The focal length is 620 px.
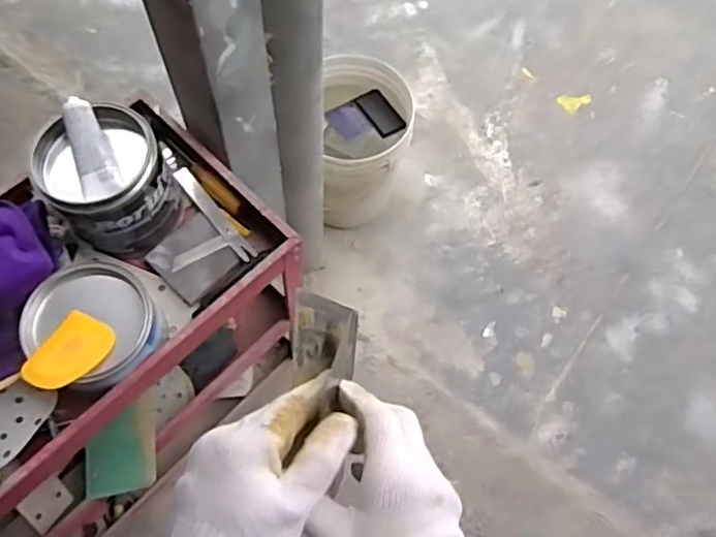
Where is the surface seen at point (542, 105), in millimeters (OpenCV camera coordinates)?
(553, -487, 1851)

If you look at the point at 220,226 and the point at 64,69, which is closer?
the point at 220,226

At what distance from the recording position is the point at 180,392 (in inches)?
42.61

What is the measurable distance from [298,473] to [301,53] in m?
0.678

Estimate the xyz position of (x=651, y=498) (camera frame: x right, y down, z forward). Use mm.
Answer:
(690, 540, 1455)

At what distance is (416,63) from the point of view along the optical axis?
1909mm

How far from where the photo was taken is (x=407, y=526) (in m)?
0.367

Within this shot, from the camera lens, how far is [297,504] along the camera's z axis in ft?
1.152

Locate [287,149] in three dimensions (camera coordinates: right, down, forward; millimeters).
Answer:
(-120, -203, 1055)

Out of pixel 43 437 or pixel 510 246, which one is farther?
pixel 510 246

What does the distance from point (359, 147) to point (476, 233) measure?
43.5 cm

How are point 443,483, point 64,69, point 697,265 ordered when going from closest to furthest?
point 443,483 → point 697,265 → point 64,69

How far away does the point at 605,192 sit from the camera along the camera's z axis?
5.715 ft

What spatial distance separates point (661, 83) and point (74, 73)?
5.791 ft

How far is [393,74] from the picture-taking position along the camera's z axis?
4.848ft

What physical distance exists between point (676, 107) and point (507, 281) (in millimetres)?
792

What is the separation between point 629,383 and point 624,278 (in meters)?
0.282

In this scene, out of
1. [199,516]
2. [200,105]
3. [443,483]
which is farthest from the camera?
[200,105]

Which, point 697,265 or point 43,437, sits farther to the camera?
point 697,265

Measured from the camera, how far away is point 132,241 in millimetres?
858

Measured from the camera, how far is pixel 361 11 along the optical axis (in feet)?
6.409

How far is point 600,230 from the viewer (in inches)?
66.74

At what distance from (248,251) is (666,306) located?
1.202 meters
